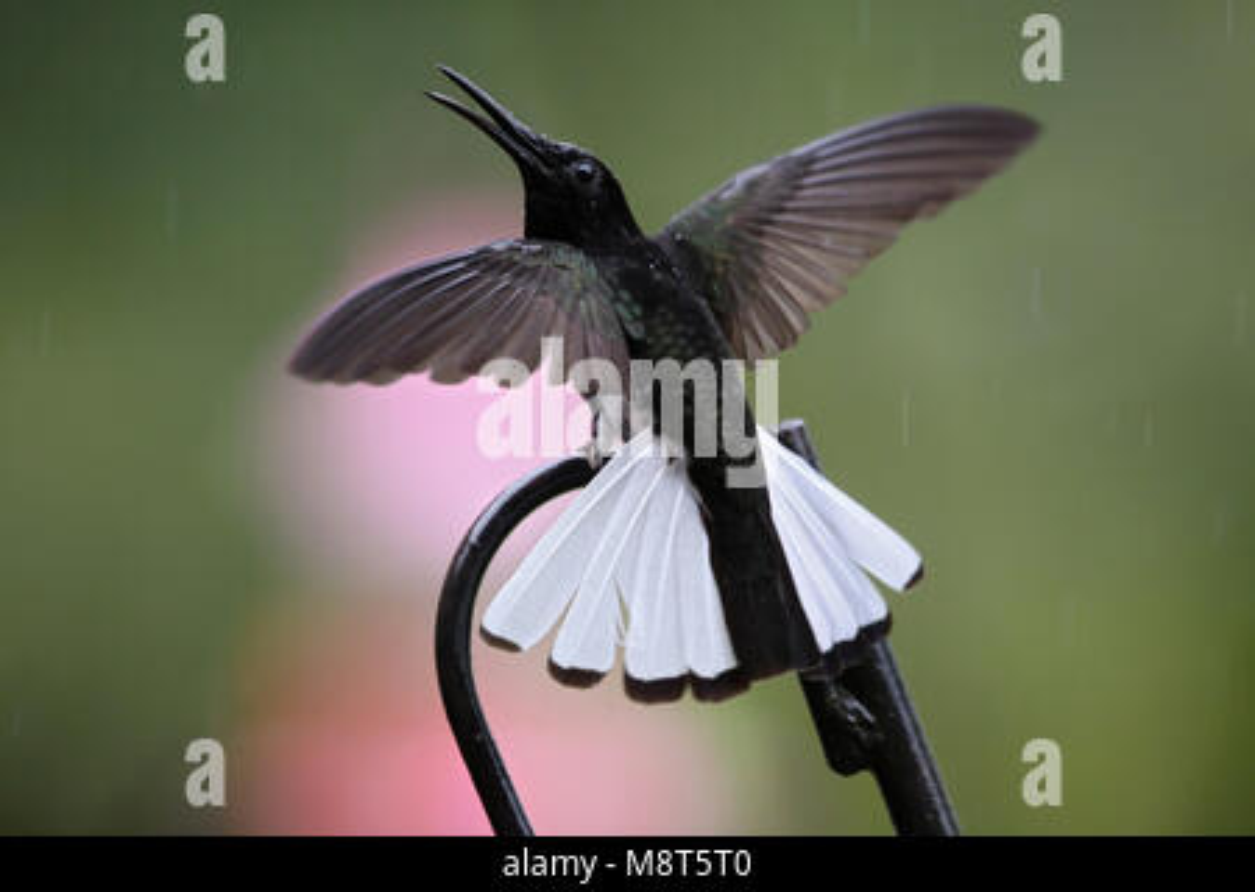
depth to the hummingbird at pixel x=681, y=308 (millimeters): 408
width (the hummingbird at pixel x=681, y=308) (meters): 0.109
